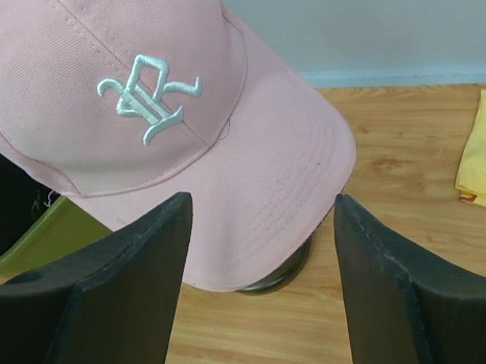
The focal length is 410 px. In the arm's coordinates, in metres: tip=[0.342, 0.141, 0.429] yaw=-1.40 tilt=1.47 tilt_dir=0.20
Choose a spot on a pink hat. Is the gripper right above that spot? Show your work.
Pink hat: pixel (107, 70)
Where the gripper would land: (356, 356)
Error right in the image ≈ -0.072 m
Error up in the image ≈ 0.069 m
Image right, in the arm's axes = (cos(yaw), sin(yaw)) = (cos(-1.40), sin(-1.40)) = (0.170, -0.985)
Image up, in the arm's axes = (-sin(yaw), cos(yaw)) = (0.985, 0.170)
Move = error right × image right + error up × image up = -0.072 × (0.170, -0.985) + 0.069 × (0.985, 0.170) = (0.056, 0.083) m
Target = tip + move = (0.342, 0.141) + (0.056, 0.083) = (0.398, 0.224) m
Length of the move = √(0.056² + 0.083²) = 0.100 m
Lined up (within 0.02 m)? 0.100 ≥ 0.02, so no
